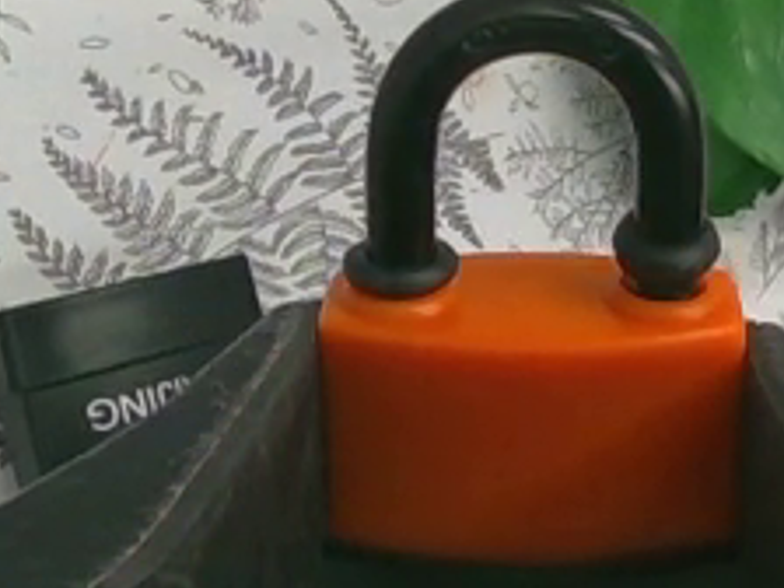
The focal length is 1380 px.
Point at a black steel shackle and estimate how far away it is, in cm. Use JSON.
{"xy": [554, 19], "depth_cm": 12.6}
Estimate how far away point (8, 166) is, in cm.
29.4
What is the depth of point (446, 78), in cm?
12.8
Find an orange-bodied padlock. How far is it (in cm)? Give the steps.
Position in the image: (530, 411)
Edge pixels: (320, 337), (743, 337)
Span in pixels = 743 - 320 = 423 px
Actual span ≈ 4.0 cm
Distance from the camera = focal length * actual span / span in pixels = 1380 * 4.0 / 423 = 13.0 cm
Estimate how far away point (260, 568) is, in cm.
10.6
